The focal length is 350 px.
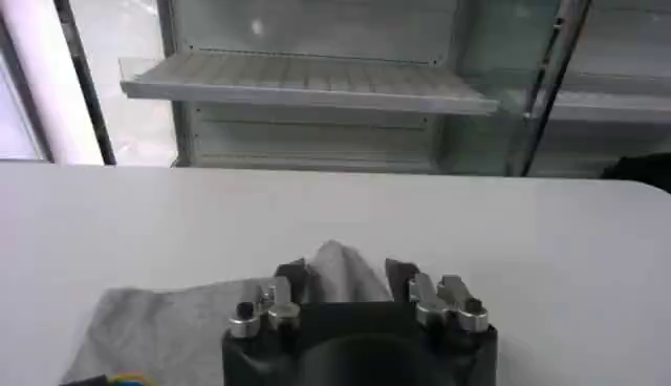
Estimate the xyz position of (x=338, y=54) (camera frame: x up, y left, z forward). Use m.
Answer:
(0.390, 0.004, 0.930)

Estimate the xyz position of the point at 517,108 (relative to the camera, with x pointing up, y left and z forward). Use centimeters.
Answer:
(21.1, -41.2, 79.9)

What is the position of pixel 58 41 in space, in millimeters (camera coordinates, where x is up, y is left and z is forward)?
(601, 1070, 1307)

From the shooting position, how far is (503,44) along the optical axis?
2.751 ft

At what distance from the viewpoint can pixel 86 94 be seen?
70.8 cm

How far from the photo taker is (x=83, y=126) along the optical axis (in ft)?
4.953

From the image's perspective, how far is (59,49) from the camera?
4.345ft

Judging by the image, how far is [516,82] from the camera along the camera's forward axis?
797 millimetres

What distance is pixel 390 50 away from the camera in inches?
36.80

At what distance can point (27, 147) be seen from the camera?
1.554 meters

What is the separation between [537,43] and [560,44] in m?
0.043

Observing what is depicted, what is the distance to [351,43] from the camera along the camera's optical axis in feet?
3.001

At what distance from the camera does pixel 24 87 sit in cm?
139.8
